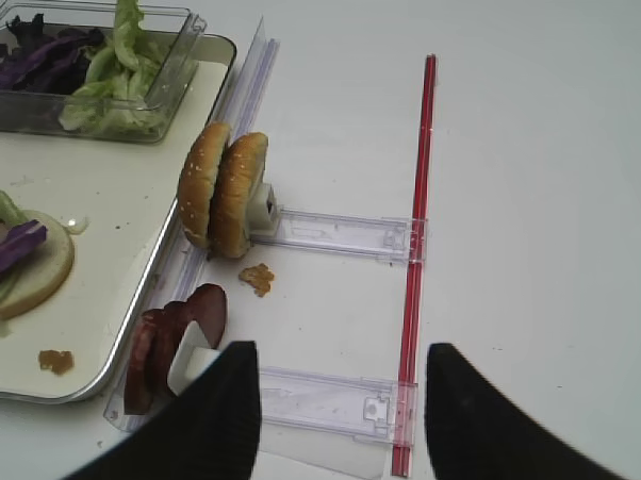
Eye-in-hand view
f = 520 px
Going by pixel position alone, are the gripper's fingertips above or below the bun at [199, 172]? Below.
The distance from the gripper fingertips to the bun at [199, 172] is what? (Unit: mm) Roughly 231mm.
